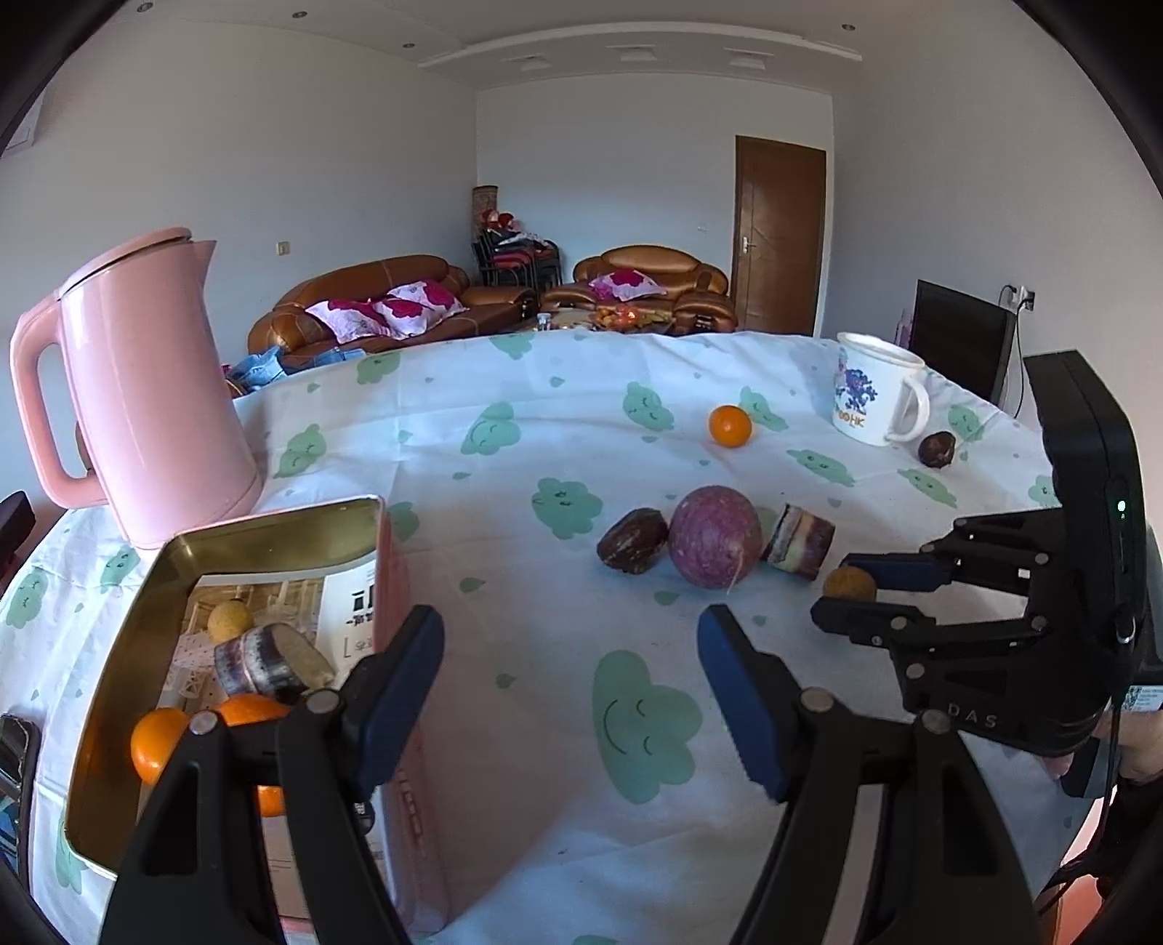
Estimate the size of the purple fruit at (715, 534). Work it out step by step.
True size: about 5.0 cm
Endpoints: (715, 485), (715, 589)
Apparent size = 589 - 485 = 104 px
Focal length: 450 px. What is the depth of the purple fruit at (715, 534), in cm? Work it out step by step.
Depth = focal length * true size / apparent size = 450 * 5.0 / 104 = 21.6 cm
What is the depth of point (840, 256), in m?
3.010
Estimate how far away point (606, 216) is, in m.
3.674
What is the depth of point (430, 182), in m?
3.131
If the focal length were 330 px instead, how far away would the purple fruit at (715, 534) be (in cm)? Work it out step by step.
Depth = focal length * true size / apparent size = 330 * 5.0 / 104 = 15.9 cm
